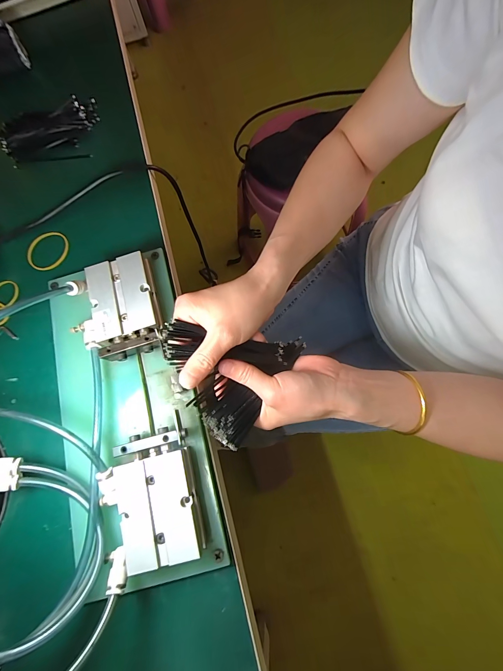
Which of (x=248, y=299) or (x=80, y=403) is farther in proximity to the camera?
(x=80, y=403)

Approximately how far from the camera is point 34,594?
9.22 inches

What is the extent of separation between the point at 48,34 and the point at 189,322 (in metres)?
0.529

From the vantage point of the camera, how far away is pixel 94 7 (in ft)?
1.368

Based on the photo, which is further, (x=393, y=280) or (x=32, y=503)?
(x=393, y=280)

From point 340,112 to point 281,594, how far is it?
1257 millimetres

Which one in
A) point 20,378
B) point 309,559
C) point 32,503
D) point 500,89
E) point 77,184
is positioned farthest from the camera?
point 309,559

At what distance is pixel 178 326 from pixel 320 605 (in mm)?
1032

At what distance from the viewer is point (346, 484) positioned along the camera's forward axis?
0.912m

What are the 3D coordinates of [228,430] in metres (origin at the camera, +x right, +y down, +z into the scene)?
(-0.019, 0.080, 0.238)

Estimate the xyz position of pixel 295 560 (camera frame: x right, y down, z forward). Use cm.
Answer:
(13.1, 67.9, 85.6)

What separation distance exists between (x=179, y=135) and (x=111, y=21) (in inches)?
33.12

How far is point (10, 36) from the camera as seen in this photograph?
1.148 ft

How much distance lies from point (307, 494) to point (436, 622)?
494 mm

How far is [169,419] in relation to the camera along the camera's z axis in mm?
241

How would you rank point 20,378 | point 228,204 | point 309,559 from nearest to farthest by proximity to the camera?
point 20,378, point 309,559, point 228,204

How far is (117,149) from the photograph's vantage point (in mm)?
334

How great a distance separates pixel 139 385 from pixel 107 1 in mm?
579

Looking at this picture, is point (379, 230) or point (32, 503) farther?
point (379, 230)

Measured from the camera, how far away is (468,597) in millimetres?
840

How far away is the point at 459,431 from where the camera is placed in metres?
0.244

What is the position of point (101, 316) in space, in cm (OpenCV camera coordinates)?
(-13.2, -1.7, 25.0)

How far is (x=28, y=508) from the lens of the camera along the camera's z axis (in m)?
0.243
